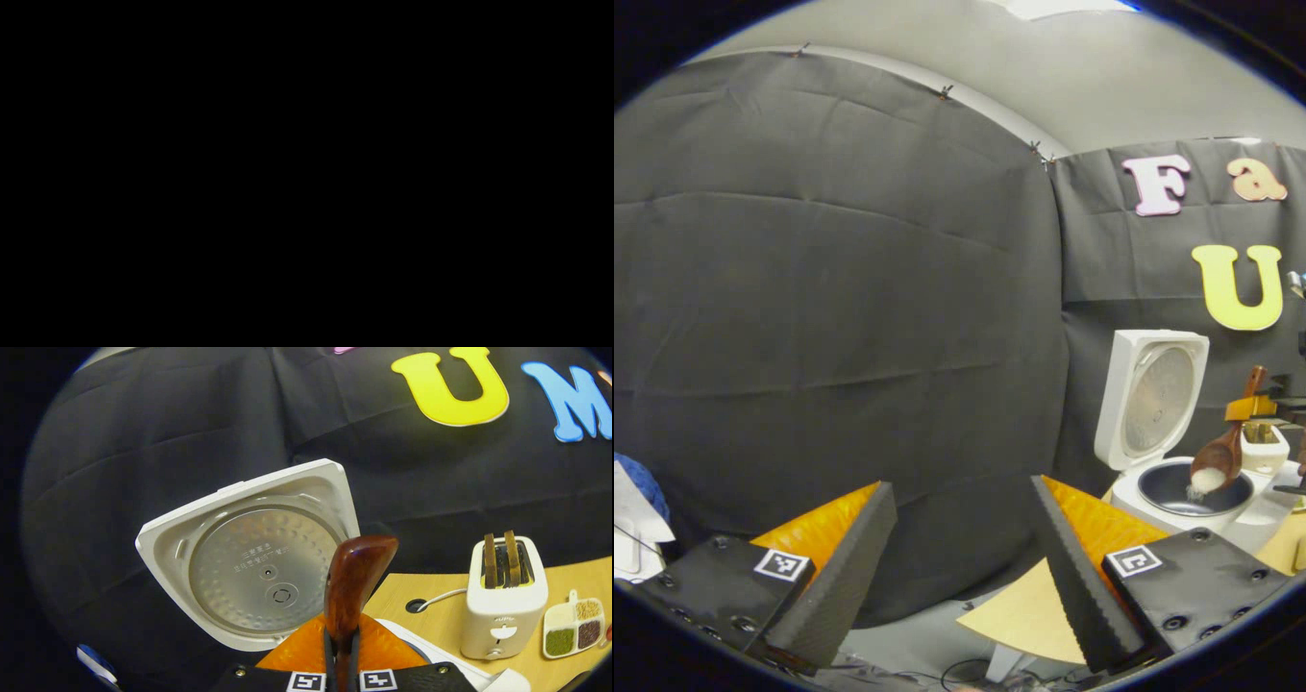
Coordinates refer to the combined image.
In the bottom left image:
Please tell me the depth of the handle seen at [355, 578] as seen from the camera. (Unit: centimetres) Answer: Roughly 9 centimetres.
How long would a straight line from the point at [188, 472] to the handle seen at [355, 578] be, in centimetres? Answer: Roughly 93 centimetres in a straight line.
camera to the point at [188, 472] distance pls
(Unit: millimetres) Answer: I'd say 808 millimetres.
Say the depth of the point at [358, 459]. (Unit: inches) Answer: Looks like 27 inches.
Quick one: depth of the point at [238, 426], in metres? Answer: Estimated at 0.86 metres.
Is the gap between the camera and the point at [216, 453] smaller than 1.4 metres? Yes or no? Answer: Yes.
